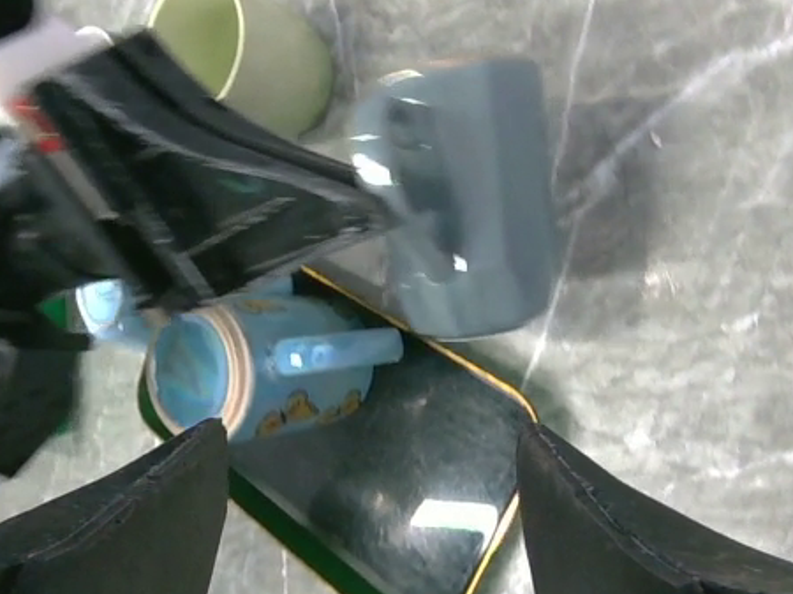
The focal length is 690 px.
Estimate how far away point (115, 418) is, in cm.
61.1
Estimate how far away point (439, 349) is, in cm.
41.2
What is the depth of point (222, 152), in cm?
24.9
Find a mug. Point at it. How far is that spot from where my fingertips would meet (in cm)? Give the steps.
Where the fingertips would meet: pixel (370, 438), depth ≈ 14.9 cm
Mug: pixel (274, 363), depth ≈ 36.2 cm
Forward = object depth - fingertip depth = 36.2 - 14.9 = 21.3 cm
Right of the fingertips ≈ -5.8 cm
Down from the fingertips ≈ -1.2 cm
Total distance = √(forward² + right² + down²) = √(21.3² + (-5.8)² + (-1.2)²) = 22.1 cm
